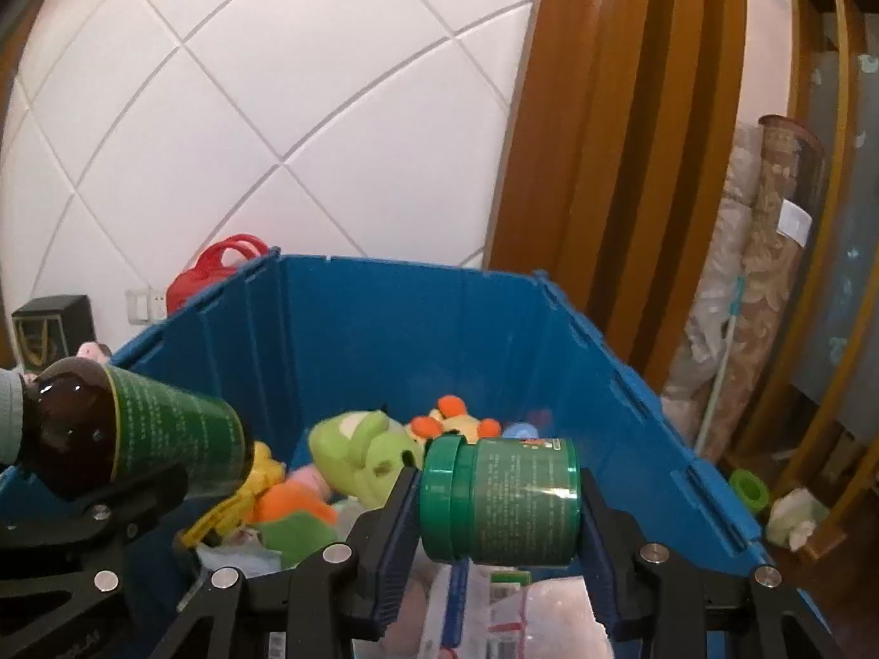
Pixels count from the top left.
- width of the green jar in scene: 0.043 m
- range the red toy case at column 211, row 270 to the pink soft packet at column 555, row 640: 0.746 m
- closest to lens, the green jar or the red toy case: The green jar
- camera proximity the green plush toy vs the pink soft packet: The pink soft packet
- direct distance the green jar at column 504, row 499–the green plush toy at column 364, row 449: 0.279 m
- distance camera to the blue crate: 0.560 m
